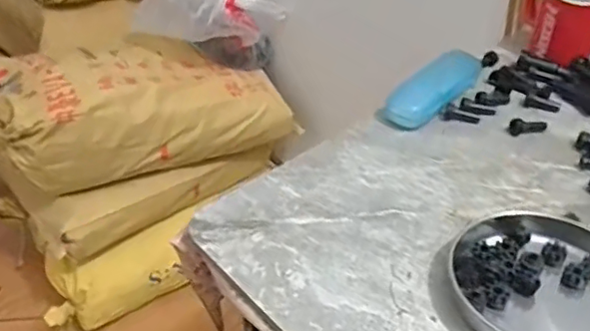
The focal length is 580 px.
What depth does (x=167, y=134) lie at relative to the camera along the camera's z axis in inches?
48.05

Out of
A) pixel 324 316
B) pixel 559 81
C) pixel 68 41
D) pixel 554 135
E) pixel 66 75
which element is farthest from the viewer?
pixel 68 41

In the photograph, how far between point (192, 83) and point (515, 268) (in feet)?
2.946

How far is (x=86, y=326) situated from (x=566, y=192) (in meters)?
1.078

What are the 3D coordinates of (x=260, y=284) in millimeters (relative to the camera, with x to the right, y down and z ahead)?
(-29, 99, 483)

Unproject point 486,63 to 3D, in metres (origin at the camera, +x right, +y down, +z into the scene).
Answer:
(0.241, -0.129, 0.747)

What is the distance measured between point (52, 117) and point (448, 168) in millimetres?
795

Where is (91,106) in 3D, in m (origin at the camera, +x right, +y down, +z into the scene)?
(-0.397, -0.116, 1.119)

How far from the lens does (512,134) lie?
0.643 meters

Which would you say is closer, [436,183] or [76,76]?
[436,183]

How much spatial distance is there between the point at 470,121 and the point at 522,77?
114mm

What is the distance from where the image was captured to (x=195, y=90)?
1.232 m

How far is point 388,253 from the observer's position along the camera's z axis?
51.0 centimetres

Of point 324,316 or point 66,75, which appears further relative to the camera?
point 66,75

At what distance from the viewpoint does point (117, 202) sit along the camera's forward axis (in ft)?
4.048

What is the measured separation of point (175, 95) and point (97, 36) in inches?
18.60

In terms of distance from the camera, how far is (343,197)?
0.568m

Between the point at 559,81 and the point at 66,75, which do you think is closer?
the point at 559,81

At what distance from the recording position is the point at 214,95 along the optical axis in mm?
1253

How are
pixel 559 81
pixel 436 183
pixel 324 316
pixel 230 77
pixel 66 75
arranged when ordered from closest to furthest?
pixel 324 316 → pixel 436 183 → pixel 559 81 → pixel 66 75 → pixel 230 77

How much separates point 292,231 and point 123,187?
80.9cm

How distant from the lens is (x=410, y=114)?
0.641 m

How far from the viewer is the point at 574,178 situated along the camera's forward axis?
59.0 cm
